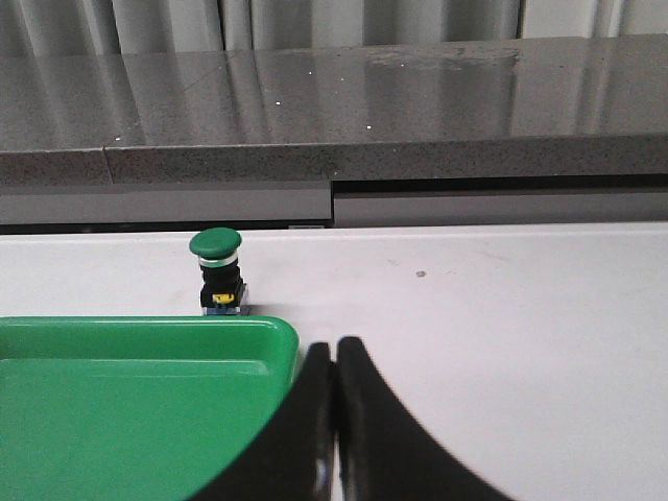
Suppose the picture is rotated 270 degrees clockwise. Is the green tray @ <123, 409> then in the top or bottom half?

bottom

Going by the picture, should the green tray @ <123, 409> be shifted left or right to make it less off-centre?

right

